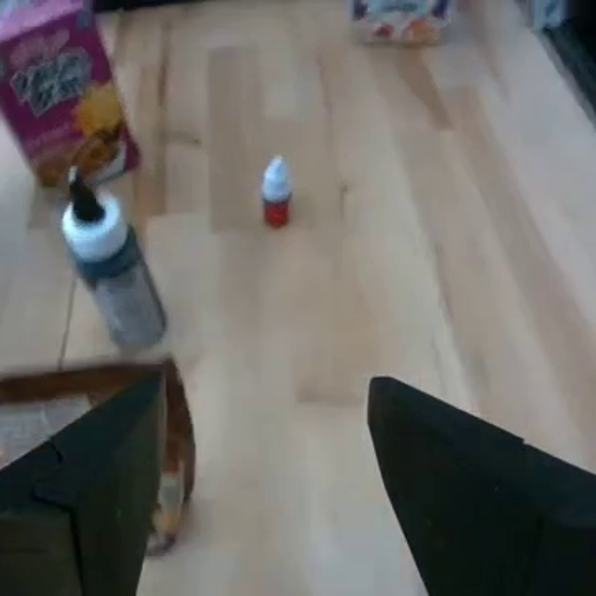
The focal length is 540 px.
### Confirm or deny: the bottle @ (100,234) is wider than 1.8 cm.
Yes

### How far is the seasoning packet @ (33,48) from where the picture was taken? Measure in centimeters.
29.9

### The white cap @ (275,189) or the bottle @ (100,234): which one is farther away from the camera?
white cap

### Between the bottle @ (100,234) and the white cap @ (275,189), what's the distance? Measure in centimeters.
13.0

